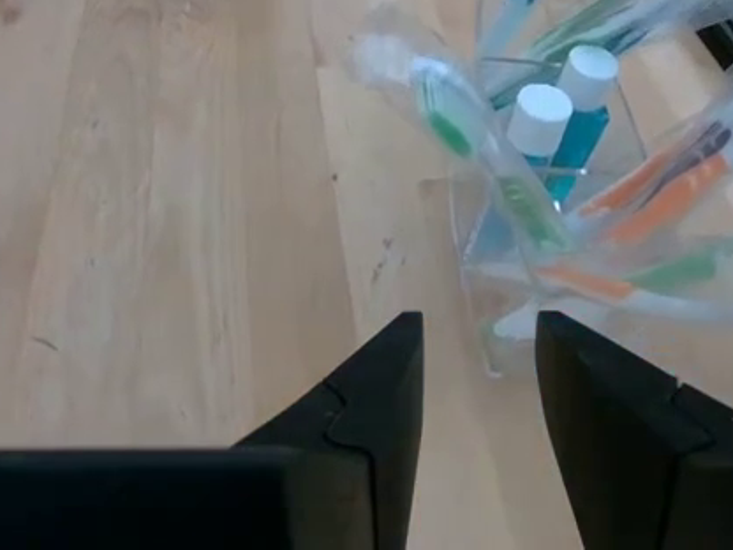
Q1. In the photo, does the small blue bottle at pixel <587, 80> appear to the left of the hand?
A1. no

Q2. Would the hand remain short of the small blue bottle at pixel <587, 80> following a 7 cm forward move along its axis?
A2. yes

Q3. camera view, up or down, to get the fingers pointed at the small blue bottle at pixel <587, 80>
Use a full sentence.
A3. In the camera picture, the jaws need to travel toward the small blue bottle at pixel <587, 80> by going up.

